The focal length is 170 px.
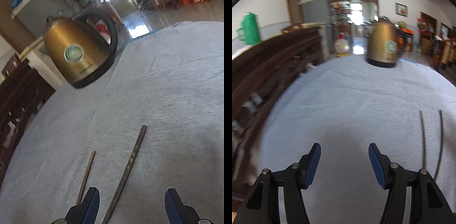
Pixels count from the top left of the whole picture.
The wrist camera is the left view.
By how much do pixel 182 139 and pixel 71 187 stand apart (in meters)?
0.185

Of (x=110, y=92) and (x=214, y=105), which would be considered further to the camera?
(x=110, y=92)

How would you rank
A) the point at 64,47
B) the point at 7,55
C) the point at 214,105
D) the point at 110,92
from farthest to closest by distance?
the point at 7,55, the point at 64,47, the point at 110,92, the point at 214,105

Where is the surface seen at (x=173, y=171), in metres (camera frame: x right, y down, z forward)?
(0.068, 0.065, 0.167)

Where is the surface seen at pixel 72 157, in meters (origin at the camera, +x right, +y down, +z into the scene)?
(-0.074, 0.081, 0.293)

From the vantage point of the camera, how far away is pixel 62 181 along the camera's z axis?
26.6cm

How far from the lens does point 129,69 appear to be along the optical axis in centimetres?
40.0

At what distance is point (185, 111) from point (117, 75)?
0.772 ft

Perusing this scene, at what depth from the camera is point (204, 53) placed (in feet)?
0.940

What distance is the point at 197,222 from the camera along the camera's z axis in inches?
2.35

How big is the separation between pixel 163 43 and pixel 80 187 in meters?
0.399

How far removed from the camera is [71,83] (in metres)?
0.503

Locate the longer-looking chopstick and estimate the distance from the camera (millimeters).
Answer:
(119, 192), 188 millimeters

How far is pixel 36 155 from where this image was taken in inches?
15.52

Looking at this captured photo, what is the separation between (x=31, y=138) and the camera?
501 mm

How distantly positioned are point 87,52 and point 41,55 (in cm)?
137.0

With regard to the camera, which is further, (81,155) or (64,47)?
(64,47)

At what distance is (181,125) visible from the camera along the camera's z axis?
204 mm
